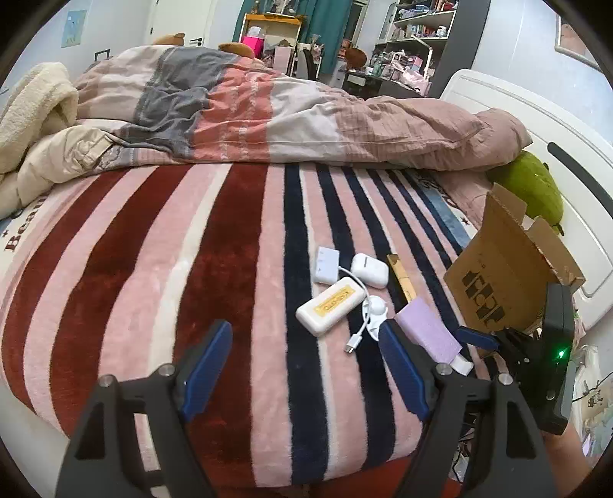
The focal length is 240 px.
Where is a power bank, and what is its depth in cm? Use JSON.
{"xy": [331, 307], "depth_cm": 23.3}
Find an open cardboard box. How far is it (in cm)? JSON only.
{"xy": [506, 268], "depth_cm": 21.2}
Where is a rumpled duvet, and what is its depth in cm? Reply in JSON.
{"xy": [287, 115], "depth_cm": 42.8}
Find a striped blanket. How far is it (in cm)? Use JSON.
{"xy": [215, 268], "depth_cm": 24.9}
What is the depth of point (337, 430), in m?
0.163
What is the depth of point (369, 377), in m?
0.204
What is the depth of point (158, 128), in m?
0.360
